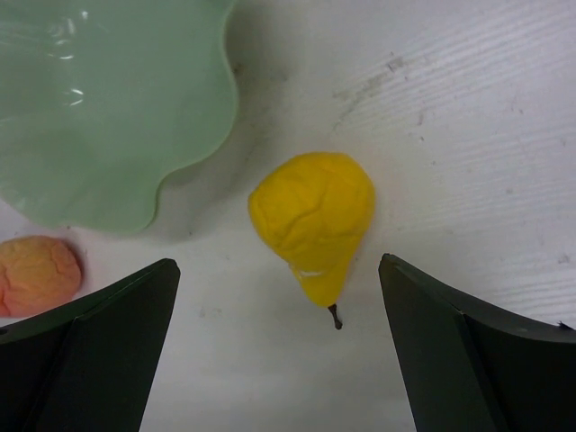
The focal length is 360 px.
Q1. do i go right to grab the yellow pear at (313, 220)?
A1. Yep.

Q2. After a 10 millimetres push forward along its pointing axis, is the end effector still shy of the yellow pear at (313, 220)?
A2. Yep.

